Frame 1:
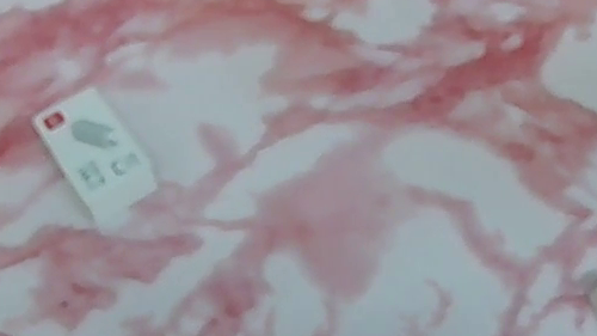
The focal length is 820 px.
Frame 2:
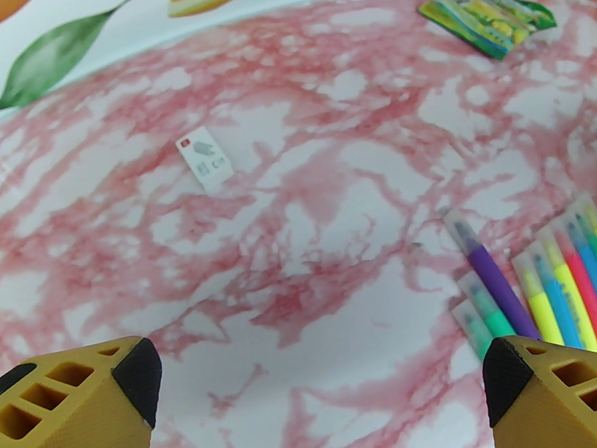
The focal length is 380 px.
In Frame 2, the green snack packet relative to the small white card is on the right.
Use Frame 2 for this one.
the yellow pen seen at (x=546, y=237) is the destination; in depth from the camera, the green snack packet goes closer
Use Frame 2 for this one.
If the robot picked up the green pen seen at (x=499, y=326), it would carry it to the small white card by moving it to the left in the frame.
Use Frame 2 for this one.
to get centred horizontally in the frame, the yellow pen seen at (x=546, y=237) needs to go left.
